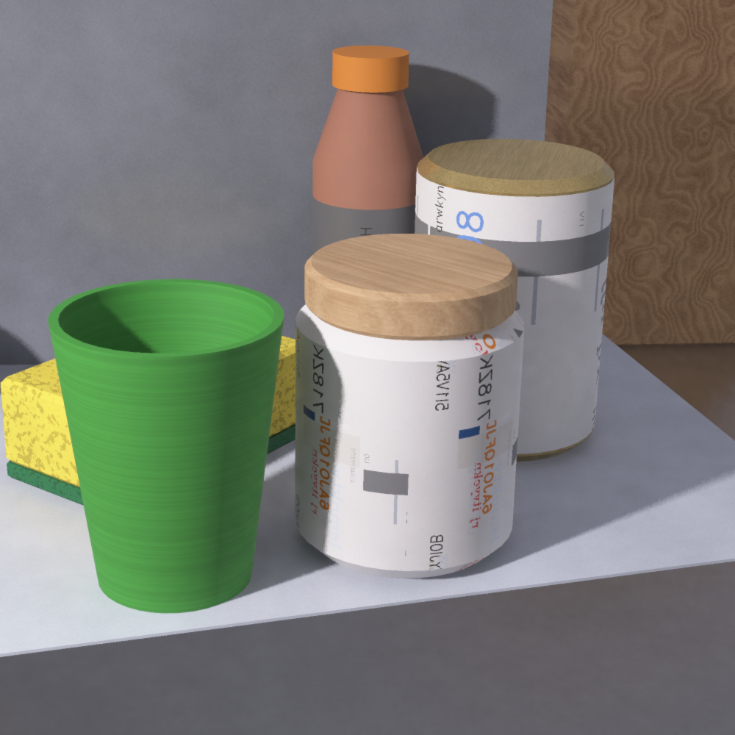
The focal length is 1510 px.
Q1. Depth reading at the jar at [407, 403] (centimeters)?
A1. 46.2

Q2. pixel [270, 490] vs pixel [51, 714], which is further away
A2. pixel [51, 714]

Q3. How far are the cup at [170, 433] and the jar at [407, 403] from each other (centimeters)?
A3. 7.4

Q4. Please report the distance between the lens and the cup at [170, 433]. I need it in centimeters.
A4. 43.7

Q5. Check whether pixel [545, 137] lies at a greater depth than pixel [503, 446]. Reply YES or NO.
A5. YES

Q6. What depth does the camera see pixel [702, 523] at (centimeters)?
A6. 53.1

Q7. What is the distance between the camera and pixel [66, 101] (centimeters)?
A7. 62.1

